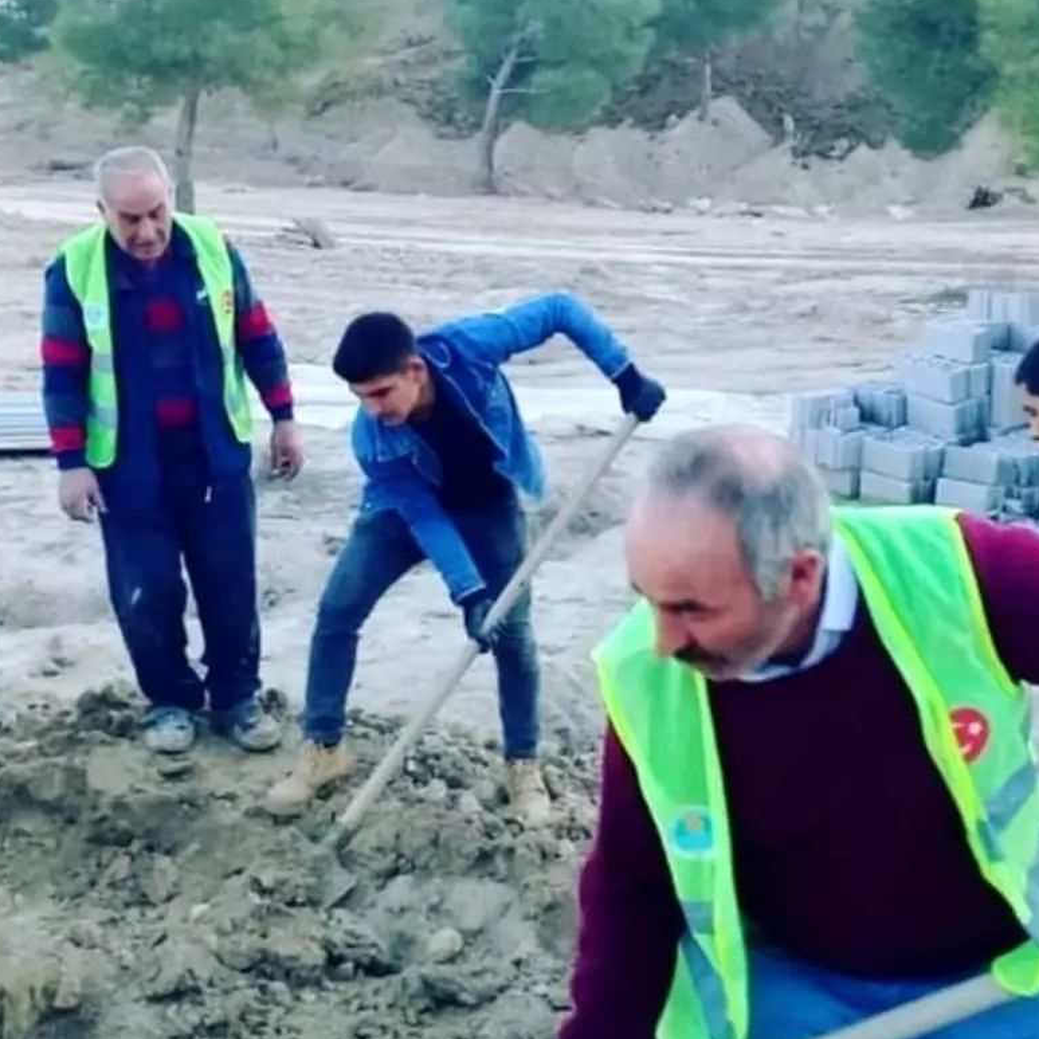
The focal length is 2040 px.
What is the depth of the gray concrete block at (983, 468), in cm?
891.4
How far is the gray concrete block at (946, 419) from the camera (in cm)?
932.8
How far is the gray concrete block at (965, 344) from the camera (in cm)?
944.5
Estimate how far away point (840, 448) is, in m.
9.422
